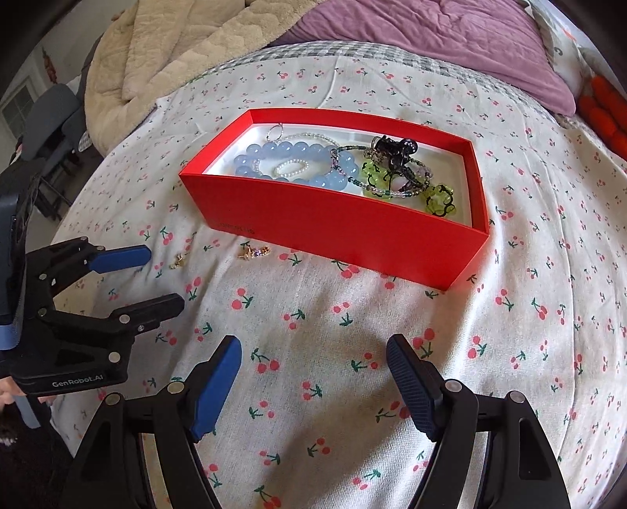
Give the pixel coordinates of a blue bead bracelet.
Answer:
[281, 150]

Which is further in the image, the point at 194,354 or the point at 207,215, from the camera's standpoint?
the point at 207,215

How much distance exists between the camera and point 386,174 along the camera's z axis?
0.132 m

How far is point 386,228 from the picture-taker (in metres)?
0.111

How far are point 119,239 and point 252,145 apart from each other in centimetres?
16.3

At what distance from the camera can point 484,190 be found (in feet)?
0.537

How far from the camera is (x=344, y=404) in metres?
0.113

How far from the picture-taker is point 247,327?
14.1 cm

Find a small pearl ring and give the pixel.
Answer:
(291,168)

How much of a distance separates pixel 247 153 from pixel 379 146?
9.0cm

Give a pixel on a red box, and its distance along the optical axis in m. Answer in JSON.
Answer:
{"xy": [332, 222], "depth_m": 0.123}

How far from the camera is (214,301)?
0.490ft

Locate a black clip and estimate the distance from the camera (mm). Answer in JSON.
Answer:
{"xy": [395, 150], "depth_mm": 129}

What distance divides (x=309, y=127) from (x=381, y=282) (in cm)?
12.9

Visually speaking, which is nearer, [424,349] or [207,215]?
[424,349]

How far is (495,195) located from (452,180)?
82 mm

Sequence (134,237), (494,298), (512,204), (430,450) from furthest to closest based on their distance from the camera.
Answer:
(134,237)
(512,204)
(494,298)
(430,450)

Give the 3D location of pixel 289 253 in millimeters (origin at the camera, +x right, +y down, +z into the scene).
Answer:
(-17, -15, 159)

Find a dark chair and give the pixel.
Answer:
(47, 118)

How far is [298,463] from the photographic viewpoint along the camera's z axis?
10.0cm

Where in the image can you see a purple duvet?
[411,34]

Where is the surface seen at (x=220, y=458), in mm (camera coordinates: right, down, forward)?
(-55, 107, 103)

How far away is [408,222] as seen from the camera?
10.2cm
